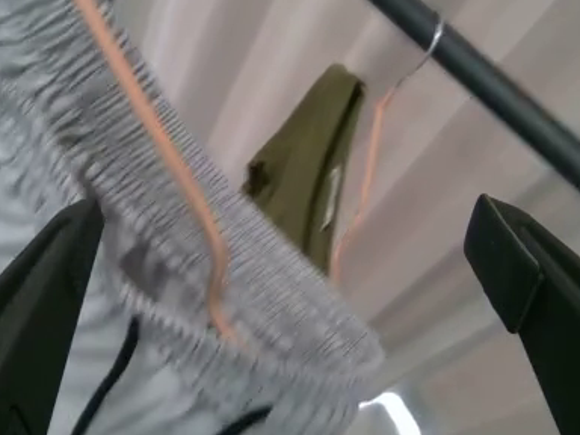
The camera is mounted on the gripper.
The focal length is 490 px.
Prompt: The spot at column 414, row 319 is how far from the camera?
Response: 1.35 m

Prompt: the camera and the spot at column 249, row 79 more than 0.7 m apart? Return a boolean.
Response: true

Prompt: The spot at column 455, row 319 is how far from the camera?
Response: 1.27 m

